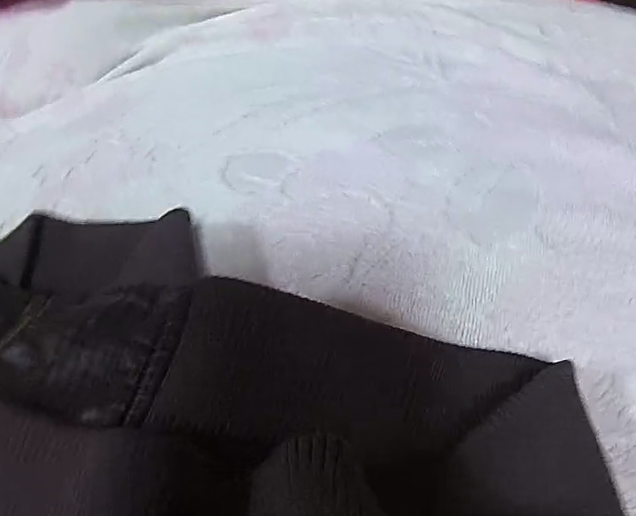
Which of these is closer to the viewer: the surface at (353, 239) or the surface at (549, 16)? The surface at (353, 239) is in front.
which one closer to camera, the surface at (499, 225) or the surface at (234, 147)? The surface at (499, 225) sits closer.
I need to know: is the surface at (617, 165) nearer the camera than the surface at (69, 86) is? Yes.
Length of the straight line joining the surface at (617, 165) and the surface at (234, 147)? Roughly 195 mm.
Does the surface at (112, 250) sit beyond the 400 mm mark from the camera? No.
